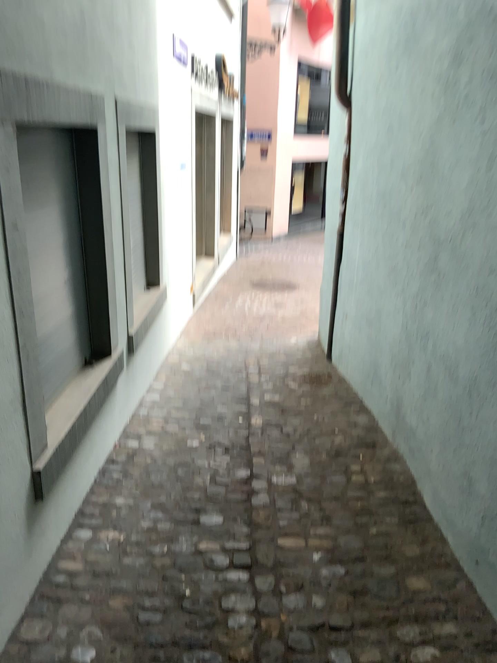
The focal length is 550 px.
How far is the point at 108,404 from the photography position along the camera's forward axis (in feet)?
9.82

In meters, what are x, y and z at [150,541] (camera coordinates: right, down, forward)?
(-0.41, 0.92, 2.34)

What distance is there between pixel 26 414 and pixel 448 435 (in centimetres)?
175

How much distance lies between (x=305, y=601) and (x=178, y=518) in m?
0.72

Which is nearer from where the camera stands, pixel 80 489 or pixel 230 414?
pixel 80 489

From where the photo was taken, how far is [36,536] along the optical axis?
2.04 meters

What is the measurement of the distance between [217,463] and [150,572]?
88 centimetres

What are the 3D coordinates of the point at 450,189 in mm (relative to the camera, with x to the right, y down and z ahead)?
(905, -603, 2449)

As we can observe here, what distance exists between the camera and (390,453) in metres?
3.19

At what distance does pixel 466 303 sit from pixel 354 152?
199 centimetres

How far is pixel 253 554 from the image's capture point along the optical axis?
230 centimetres

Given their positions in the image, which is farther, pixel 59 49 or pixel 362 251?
pixel 362 251

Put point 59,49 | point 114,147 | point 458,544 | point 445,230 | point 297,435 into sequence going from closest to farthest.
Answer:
1. point 59,49
2. point 458,544
3. point 445,230
4. point 114,147
5. point 297,435

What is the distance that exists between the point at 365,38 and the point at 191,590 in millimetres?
3354

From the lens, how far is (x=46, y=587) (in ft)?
6.90

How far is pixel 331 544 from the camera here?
239cm

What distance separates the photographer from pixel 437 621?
1968mm

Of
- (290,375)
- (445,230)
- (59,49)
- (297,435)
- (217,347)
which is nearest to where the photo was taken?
(59,49)

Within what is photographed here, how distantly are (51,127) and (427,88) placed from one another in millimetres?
1782

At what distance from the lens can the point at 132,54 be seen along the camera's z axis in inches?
125

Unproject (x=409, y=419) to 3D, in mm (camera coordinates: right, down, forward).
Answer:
(878, 518, 2984)

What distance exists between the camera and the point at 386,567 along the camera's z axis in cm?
225

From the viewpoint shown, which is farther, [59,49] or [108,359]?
[108,359]
